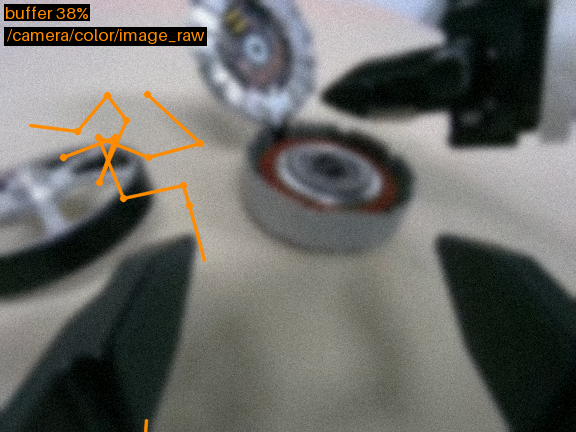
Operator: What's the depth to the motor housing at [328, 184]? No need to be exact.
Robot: approx. 18cm
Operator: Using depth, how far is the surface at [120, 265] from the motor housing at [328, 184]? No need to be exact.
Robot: approx. 12cm
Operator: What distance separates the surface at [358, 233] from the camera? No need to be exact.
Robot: approx. 16cm
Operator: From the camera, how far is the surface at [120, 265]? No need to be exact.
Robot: approx. 7cm
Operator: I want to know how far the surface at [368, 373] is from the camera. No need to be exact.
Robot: approx. 13cm
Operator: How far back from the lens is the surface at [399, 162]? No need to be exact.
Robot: approx. 20cm
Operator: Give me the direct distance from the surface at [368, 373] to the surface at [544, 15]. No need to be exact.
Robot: approx. 14cm
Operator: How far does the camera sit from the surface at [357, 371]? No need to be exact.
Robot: approx. 13cm
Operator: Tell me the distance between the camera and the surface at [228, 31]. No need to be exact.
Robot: approx. 19cm
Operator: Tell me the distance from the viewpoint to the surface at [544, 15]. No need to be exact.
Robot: approx. 12cm
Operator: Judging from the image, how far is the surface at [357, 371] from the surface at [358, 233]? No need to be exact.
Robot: approx. 6cm
